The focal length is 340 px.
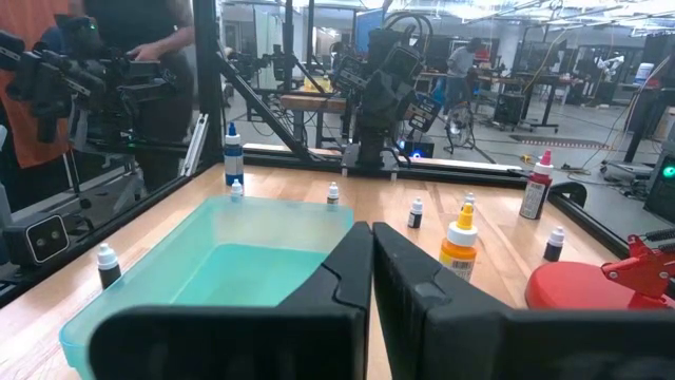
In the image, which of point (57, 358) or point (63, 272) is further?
point (63, 272)

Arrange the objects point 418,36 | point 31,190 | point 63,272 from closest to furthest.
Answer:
point 63,272, point 418,36, point 31,190

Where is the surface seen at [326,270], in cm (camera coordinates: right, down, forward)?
(-0.2, 1.7, 7.4)

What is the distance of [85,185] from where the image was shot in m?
2.726

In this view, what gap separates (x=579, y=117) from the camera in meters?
4.486

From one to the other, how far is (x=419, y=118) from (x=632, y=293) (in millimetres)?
373

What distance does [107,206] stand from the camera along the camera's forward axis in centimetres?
241.1

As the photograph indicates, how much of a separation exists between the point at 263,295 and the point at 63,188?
293.9 cm

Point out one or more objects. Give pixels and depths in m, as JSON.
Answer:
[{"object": "flat green tray", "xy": [228, 263], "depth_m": 0.418}]

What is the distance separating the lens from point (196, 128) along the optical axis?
73.3 cm

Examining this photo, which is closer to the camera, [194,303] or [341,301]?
[341,301]

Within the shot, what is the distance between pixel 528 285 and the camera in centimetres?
39.0

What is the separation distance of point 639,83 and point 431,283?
5486 millimetres

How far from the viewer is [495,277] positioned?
42.7cm

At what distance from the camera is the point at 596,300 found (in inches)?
13.80

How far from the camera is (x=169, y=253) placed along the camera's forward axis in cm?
34.1

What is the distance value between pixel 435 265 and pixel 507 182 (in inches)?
30.11

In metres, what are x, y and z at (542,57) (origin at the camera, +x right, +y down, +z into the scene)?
(2.540, -1.623, 4.184)
